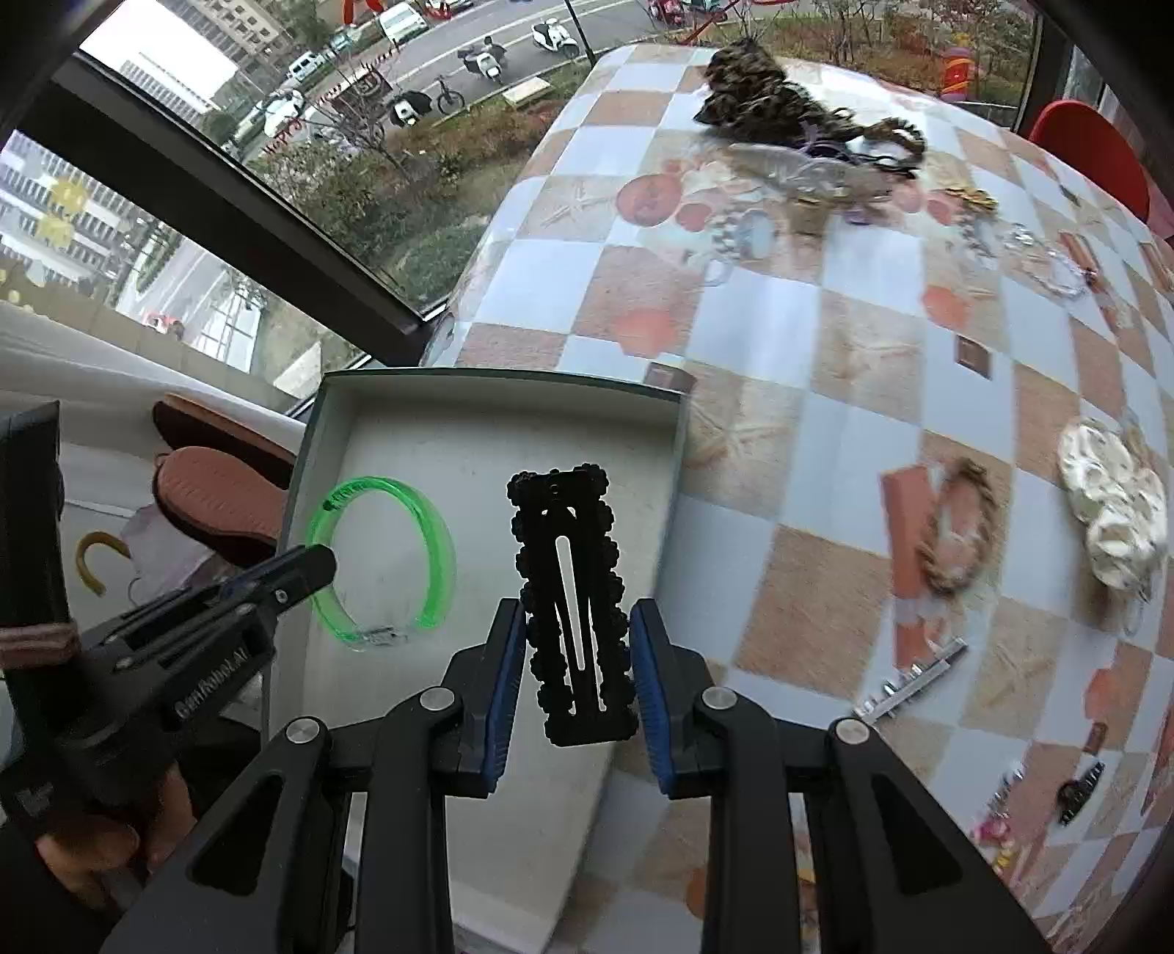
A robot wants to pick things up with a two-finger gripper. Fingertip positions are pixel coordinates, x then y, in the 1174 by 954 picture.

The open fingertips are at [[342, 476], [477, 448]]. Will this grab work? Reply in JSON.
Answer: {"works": false, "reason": "slips"}

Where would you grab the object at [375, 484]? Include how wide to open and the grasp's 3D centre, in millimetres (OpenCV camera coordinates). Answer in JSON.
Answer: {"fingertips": [[397, 659], [408, 477]], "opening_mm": 90, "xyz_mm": [-85, 32, 206]}

